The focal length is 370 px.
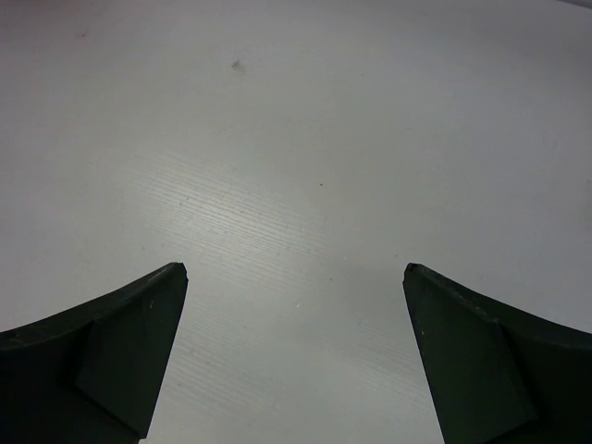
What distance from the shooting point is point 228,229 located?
1.091 feet

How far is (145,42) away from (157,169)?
0.18m

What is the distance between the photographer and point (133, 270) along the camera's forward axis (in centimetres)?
31.8

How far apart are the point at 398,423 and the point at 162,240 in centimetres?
24.5

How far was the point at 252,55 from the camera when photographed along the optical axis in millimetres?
416

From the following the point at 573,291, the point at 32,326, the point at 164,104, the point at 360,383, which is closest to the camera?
the point at 32,326

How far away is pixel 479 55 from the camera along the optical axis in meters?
0.41

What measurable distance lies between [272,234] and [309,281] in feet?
0.18

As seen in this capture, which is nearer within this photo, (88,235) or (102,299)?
(102,299)

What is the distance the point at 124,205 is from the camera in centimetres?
34.1

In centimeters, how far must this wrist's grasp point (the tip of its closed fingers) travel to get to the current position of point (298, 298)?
16.6

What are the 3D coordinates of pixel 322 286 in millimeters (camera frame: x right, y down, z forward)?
(25, 56, 313)

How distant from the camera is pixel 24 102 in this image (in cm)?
38.9

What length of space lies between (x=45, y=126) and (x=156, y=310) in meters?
0.36

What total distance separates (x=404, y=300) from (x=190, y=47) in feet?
1.18

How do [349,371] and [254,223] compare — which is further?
[254,223]

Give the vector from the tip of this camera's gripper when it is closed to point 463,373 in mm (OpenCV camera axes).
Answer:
(45, 19, -54)

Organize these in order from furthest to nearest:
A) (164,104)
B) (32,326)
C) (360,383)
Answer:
(164,104) > (360,383) > (32,326)

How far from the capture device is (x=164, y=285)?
0.13 metres

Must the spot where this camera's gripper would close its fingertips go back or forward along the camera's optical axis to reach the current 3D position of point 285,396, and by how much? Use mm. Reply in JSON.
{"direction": "forward", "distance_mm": 130}

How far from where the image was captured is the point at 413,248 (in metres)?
0.33

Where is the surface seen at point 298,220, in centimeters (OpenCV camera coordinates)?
(0.5, 0.0, 33.7)

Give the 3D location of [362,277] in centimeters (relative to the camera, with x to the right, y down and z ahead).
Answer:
(6.0, 4.9, 31.6)

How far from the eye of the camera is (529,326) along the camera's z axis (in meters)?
0.08

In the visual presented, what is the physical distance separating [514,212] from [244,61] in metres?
0.32

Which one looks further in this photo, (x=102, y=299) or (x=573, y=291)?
(x=573, y=291)

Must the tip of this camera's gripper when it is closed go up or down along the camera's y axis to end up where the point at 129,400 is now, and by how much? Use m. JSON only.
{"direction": "down", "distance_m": 0.030}
